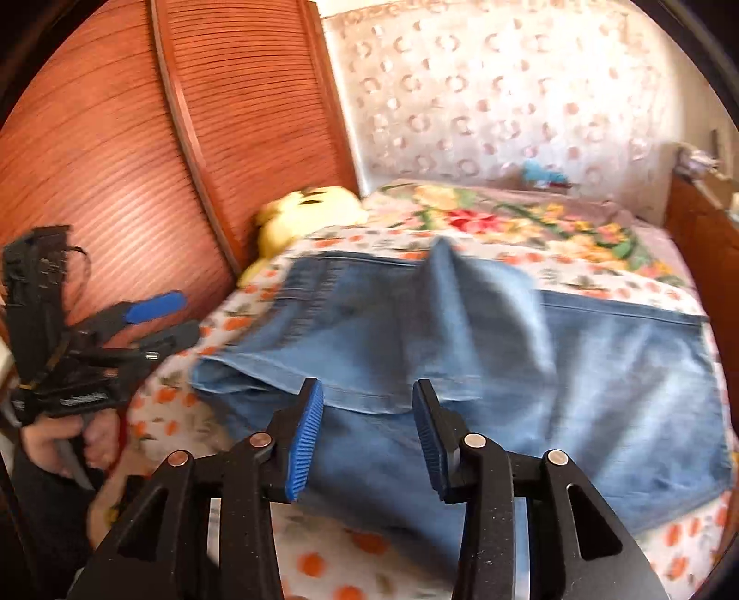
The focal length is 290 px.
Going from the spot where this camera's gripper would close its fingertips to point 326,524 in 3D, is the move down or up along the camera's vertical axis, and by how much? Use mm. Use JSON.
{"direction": "down", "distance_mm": 98}

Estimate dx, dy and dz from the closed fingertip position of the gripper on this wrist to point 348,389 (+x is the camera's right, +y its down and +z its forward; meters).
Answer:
(-0.014, 0.012, 0.046)

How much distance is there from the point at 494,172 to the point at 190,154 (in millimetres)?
1737

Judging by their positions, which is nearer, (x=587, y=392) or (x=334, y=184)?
(x=587, y=392)

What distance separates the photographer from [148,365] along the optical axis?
12.4 cm

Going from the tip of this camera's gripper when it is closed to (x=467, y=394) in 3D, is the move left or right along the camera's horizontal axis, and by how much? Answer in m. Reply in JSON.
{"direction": "right", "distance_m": 0.058}

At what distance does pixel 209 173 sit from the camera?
25.54 inches

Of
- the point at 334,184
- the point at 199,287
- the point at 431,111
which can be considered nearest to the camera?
the point at 199,287

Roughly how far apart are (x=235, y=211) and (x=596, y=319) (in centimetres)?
89.3

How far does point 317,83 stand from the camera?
0.885 m

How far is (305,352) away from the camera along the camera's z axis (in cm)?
20.4

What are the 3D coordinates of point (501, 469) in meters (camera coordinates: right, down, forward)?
(0.034, 0.041, 0.061)

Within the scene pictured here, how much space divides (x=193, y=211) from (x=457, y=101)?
1.655 m

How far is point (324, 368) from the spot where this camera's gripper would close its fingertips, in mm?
70

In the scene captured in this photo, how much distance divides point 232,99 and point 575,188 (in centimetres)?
189.5

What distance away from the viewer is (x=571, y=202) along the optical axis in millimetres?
944

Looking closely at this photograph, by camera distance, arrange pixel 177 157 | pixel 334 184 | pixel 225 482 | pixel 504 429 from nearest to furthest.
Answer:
pixel 225 482
pixel 504 429
pixel 177 157
pixel 334 184

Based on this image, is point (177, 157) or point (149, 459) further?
point (177, 157)

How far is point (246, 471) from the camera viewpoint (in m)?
0.061

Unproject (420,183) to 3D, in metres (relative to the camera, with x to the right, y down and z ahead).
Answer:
(0.240, -0.605, 1.228)

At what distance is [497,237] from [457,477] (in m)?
0.911

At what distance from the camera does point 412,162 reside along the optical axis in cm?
183.6

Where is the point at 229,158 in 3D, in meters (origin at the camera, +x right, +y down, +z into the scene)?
(-0.416, -0.459, 0.691)

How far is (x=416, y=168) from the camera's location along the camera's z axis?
1.850 m

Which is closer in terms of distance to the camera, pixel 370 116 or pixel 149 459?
pixel 149 459

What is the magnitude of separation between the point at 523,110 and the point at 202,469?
1.990 m

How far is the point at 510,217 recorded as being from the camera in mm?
920
